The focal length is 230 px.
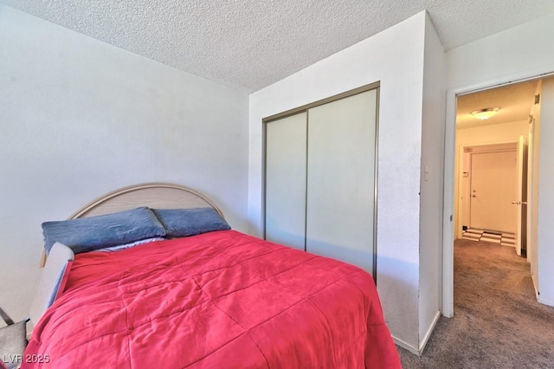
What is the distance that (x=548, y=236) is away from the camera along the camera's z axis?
2.33 meters

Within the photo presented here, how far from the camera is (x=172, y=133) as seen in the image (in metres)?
2.58

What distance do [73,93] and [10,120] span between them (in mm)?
468

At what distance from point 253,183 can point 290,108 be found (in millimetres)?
1174

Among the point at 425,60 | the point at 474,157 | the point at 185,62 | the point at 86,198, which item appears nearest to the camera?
the point at 425,60

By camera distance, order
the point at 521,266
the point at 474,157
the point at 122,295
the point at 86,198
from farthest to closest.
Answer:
the point at 474,157 > the point at 521,266 > the point at 86,198 > the point at 122,295

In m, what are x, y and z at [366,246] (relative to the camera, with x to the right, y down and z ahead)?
(0.81, 0.56, 2.06)

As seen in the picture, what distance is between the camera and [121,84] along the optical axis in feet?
7.35

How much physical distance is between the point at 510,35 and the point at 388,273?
220cm

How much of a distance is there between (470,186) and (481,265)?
10.6 ft

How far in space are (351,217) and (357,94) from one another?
45.8 inches

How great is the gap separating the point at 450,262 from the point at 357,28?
2.28 m

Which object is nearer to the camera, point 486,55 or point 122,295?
point 122,295

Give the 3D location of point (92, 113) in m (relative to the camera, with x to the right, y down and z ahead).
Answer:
(-1.69, -0.65, 2.08)

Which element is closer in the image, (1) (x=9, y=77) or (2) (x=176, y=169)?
(1) (x=9, y=77)

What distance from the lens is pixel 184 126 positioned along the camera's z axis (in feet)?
8.77

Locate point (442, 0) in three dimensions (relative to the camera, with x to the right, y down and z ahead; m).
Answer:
(1.16, -1.29, 1.59)

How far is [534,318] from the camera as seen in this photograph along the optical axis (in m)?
2.07

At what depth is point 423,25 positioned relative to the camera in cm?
168

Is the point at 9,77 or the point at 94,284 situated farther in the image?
the point at 9,77

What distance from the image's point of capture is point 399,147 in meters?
1.80

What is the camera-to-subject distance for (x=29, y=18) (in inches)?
71.1

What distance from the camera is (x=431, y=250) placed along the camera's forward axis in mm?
1951
